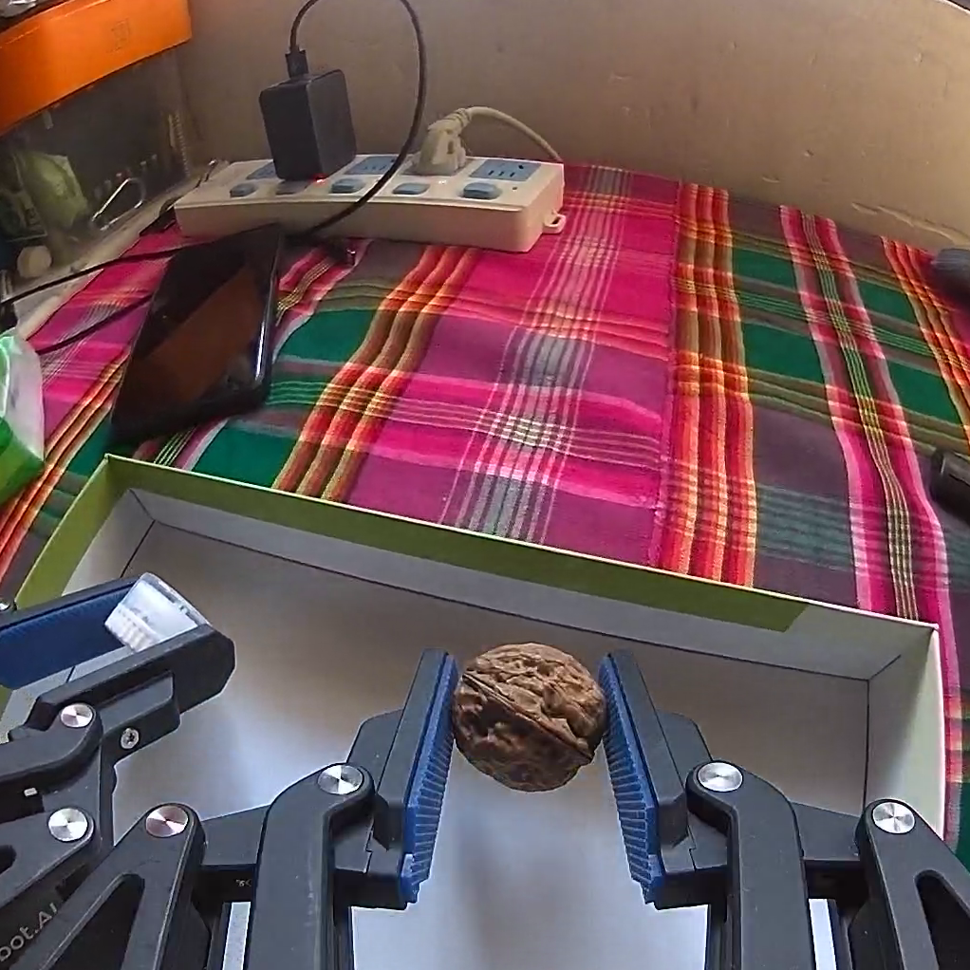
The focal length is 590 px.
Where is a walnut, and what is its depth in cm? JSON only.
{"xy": [528, 708], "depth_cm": 10.1}
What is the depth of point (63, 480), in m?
0.190
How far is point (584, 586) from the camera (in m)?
0.134
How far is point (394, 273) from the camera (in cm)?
25.9
